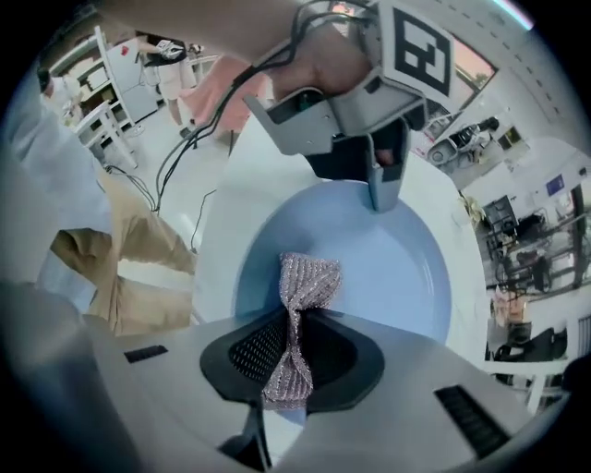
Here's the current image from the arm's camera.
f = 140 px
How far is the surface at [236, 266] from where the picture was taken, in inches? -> About 4.8 inches
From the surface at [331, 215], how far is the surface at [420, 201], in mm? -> About 229 millimetres
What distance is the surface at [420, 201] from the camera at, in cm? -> About 22.0 centimetres
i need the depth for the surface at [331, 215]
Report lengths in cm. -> About 14.7 centimetres
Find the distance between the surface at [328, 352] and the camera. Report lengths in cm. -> About 7.2 centimetres
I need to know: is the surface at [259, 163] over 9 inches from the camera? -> No
